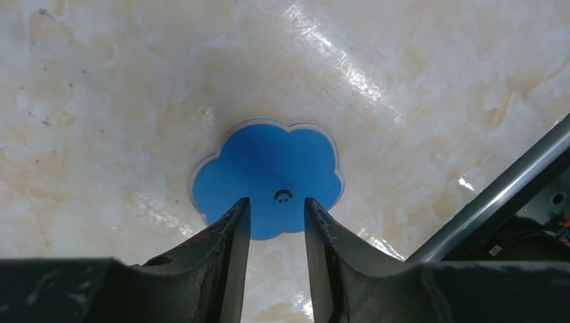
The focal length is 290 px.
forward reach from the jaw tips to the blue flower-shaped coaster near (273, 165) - 1 in
